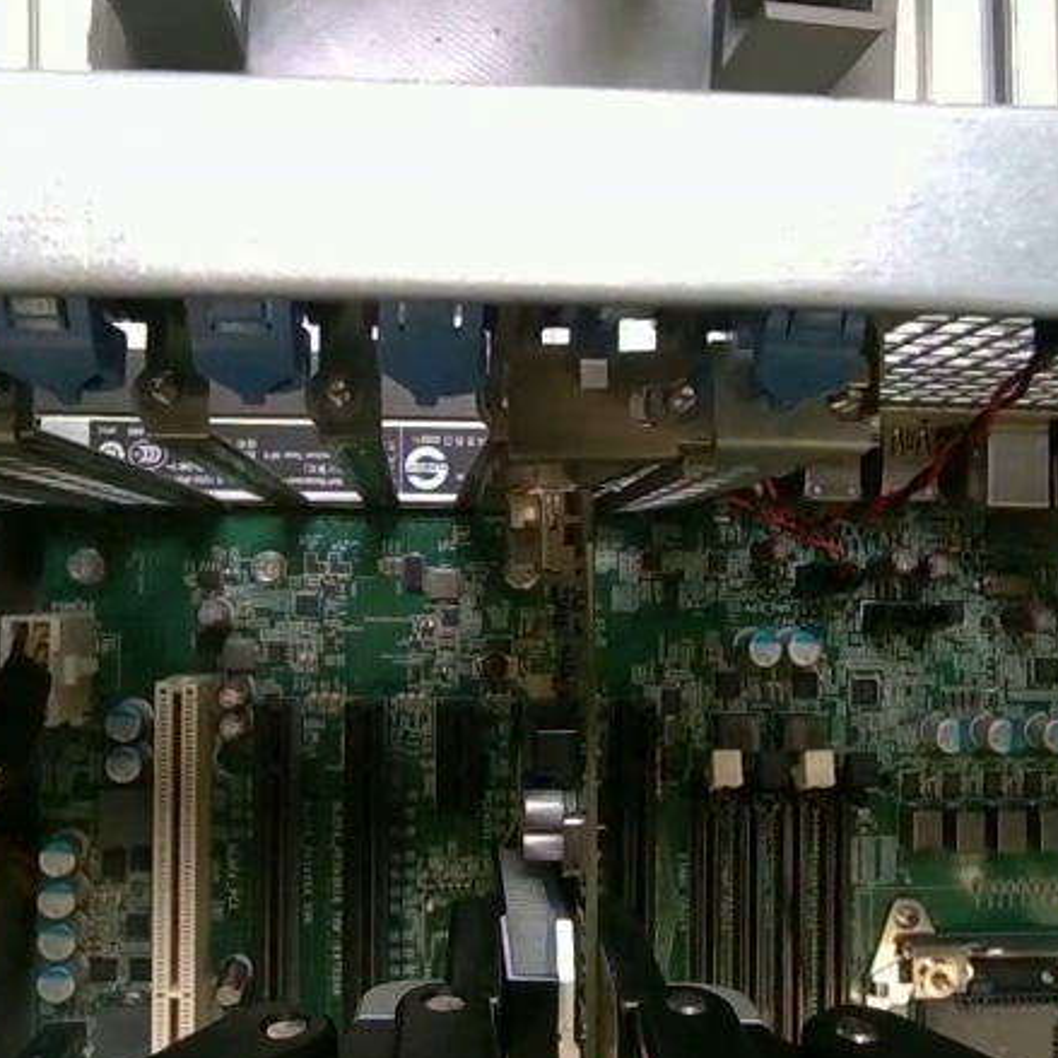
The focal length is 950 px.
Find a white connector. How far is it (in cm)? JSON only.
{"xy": [54, 637], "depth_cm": 19.5}
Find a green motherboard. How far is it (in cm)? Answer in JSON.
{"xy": [933, 733], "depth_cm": 22.1}
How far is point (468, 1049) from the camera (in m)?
0.088
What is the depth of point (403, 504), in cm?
21.8
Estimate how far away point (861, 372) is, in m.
0.116
